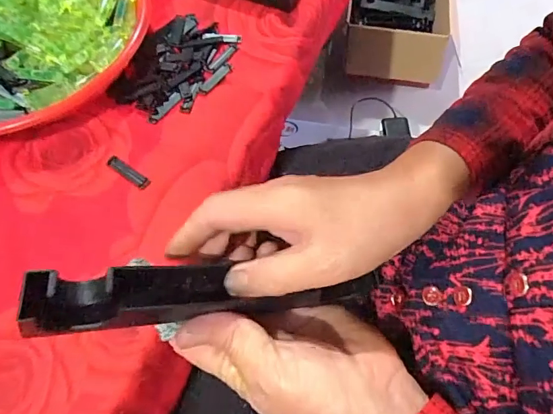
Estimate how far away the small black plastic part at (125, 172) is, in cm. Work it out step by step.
Edges: (108, 159), (147, 187)
Actual span ≈ 4.2 cm
Span in the image = √((147 − 108)² + (187 − 159)²) = 48 px
Focal length ≈ 430 px
Distance from the camera = focal length × actual span ÷ span in the image = 430 × 4.2 ÷ 48 = 37.6 cm
